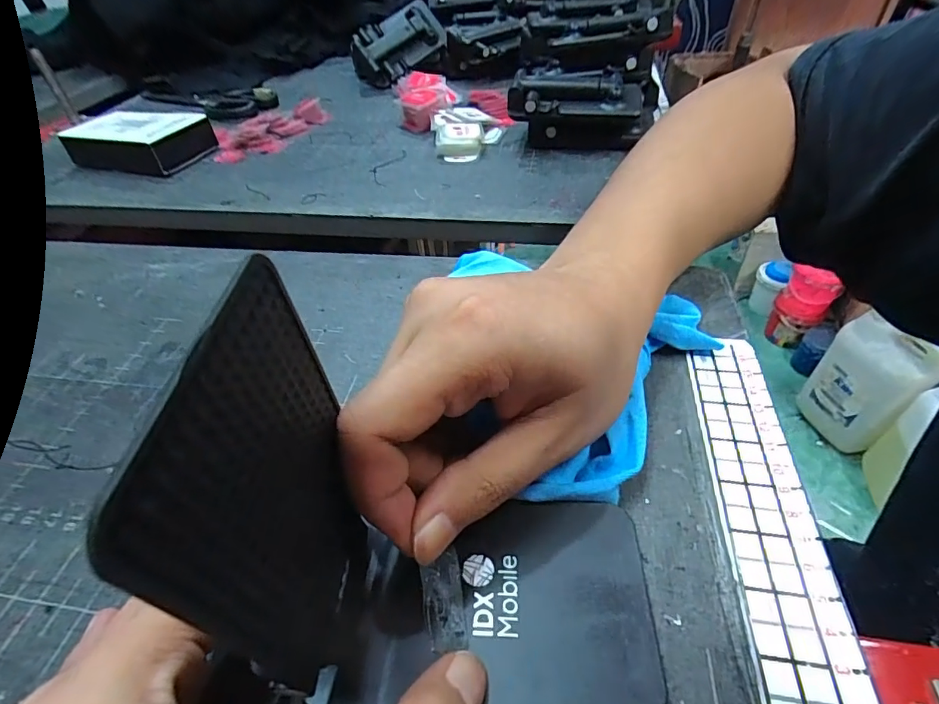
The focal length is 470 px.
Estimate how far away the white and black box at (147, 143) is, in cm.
44.5
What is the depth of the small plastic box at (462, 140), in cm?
42.2
